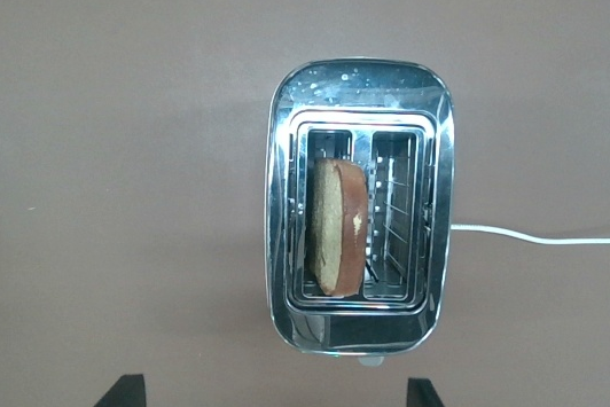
Work out how long the toaster is. I need it in metres. Just the number. -> 0.245
Looking at the toaster, how wide is it? I need it in metres. Just the number. -> 0.153
How far back from the lens is the bread? I need it in metres. Just the number. -> 0.326
